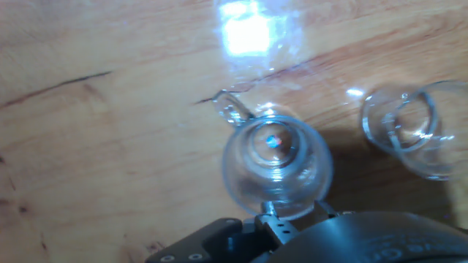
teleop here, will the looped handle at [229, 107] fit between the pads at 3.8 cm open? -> yes
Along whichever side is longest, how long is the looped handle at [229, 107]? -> about 4.8 cm
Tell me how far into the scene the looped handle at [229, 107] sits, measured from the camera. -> about 40.1 cm
